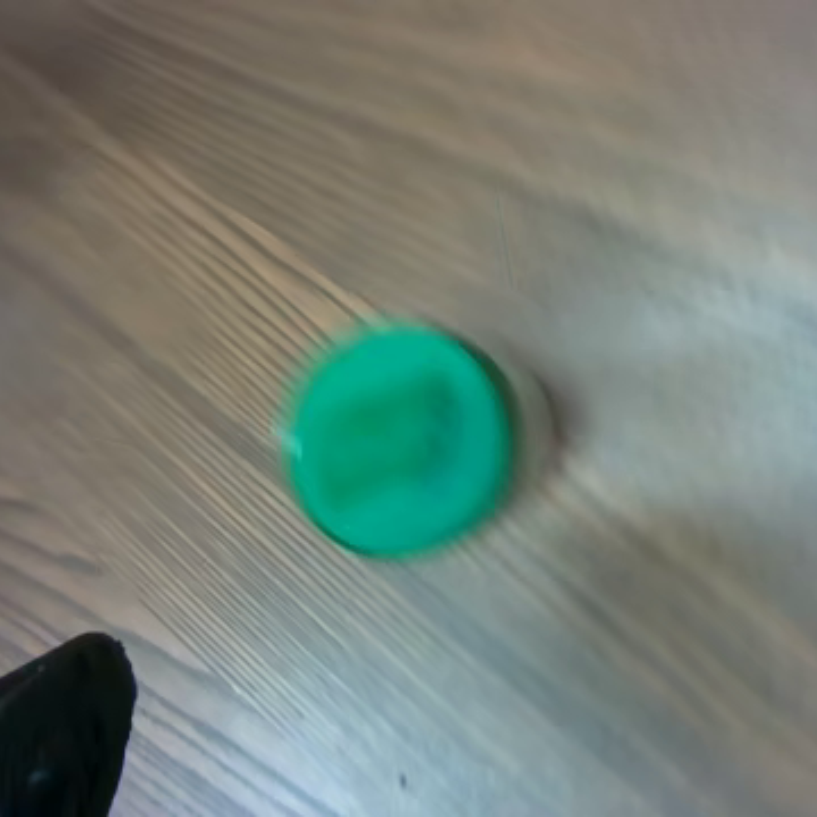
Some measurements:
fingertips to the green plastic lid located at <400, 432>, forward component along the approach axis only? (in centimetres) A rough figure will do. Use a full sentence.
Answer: Along the tool axis, the green plastic lid located at <400, 432> sits beyond the tool tip by 11 cm.
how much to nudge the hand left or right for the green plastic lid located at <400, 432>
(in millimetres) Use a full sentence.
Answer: To line the gripper up with the green plastic lid located at <400, 432>, it needs to move 24 mm to the left.
